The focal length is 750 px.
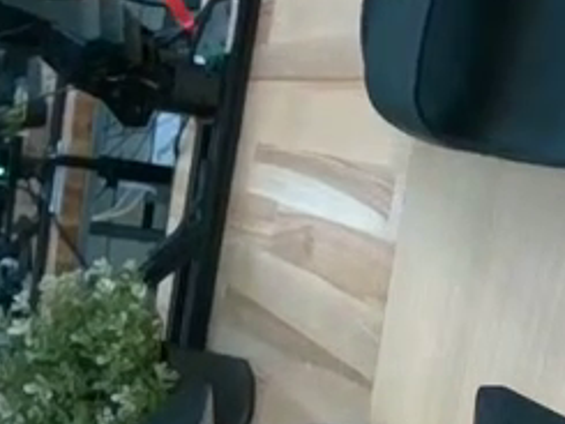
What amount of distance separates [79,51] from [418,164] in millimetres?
375

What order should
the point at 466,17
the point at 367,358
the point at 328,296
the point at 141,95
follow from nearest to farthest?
the point at 466,17 → the point at 367,358 → the point at 328,296 → the point at 141,95

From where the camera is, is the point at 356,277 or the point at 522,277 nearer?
the point at 522,277

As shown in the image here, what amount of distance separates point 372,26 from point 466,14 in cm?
7.0

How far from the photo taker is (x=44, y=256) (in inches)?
69.75

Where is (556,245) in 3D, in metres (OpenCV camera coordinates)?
(0.104, 0.013, 0.282)

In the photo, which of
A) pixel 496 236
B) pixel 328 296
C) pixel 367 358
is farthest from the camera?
pixel 328 296

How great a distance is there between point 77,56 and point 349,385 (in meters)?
0.36

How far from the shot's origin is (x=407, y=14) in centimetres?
29.2

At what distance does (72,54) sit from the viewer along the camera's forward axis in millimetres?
642

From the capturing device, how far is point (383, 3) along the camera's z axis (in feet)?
1.06

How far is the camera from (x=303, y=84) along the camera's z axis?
0.61 metres

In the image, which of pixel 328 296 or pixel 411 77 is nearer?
pixel 411 77

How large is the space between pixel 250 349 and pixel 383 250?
212 millimetres

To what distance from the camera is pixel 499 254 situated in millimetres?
310

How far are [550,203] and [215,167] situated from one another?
18.26 inches

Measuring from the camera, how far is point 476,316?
31.7 cm

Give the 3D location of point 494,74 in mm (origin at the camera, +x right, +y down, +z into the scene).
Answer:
(77, -49, 278)

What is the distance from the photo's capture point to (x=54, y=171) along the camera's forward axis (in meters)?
1.68

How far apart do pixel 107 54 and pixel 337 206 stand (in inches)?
9.96

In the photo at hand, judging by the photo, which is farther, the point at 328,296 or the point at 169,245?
the point at 169,245

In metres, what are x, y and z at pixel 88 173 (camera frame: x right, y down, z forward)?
(-0.433, -0.082, 1.700)

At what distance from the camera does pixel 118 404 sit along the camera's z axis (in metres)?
0.51
